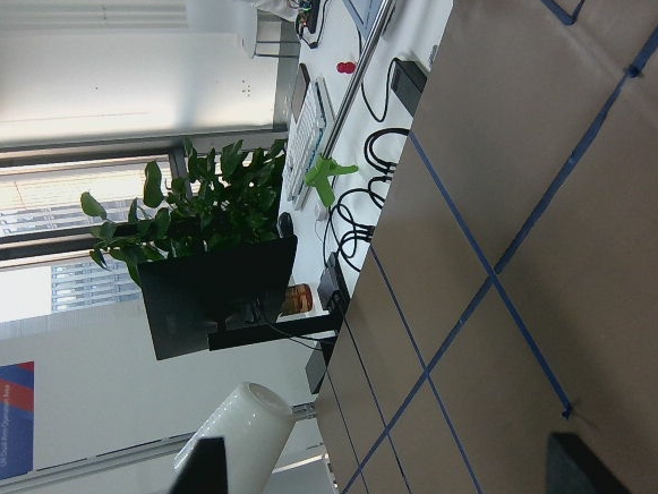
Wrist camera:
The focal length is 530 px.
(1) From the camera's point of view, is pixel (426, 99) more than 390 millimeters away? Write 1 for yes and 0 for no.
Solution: 1
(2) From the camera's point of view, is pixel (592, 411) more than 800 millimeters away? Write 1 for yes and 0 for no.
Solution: 0
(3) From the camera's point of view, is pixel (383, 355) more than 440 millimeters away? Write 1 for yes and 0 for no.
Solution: 1
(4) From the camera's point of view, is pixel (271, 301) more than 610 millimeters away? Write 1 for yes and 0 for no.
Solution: 1
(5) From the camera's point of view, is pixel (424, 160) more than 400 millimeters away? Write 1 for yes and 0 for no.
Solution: 1
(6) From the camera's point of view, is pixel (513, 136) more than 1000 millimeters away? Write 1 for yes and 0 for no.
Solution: 0
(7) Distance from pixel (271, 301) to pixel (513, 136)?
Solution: 853 millimeters.
